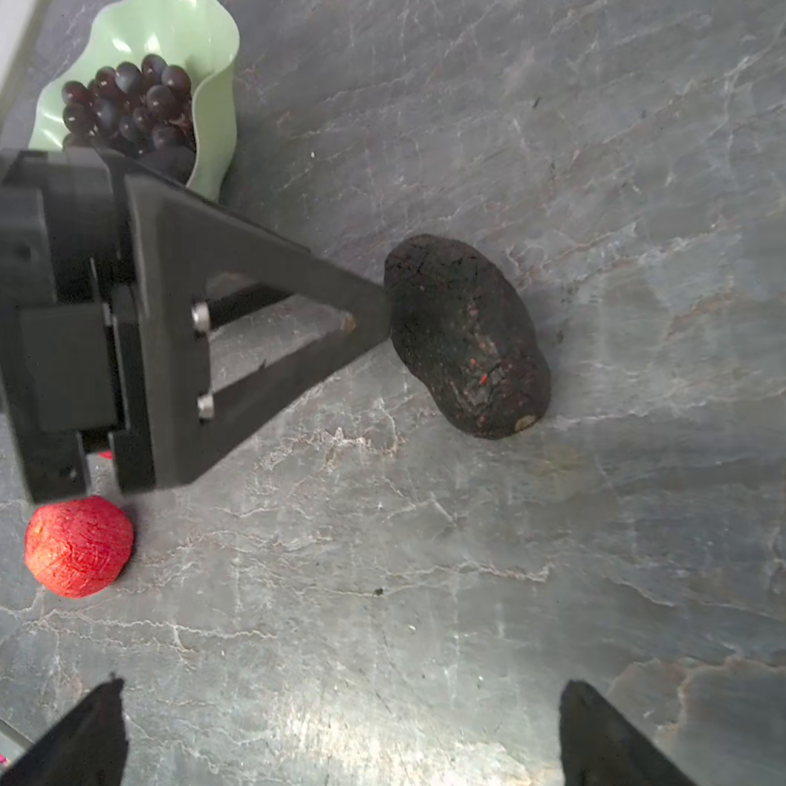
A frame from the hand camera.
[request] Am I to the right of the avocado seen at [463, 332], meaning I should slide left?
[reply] Nope.
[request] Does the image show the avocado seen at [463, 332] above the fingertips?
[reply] Yep.
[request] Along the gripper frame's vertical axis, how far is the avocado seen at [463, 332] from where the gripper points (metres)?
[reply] It's 0.035 m up in the gripper's frame.
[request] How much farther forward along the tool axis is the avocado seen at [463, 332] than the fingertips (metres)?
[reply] About 0.112 m, forward only.
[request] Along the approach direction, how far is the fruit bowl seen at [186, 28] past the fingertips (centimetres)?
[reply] 36.0 cm.
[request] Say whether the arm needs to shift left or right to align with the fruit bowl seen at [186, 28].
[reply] I'd say left.
